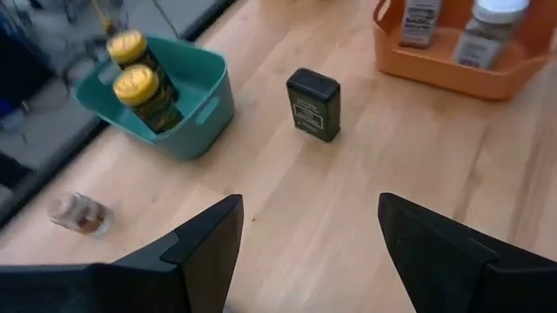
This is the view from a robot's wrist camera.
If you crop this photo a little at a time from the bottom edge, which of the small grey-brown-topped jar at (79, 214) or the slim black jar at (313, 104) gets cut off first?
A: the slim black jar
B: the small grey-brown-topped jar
B
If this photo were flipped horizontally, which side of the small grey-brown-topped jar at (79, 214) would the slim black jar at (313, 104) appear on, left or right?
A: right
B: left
B
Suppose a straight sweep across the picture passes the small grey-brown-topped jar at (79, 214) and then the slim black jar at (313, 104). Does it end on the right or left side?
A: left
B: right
B
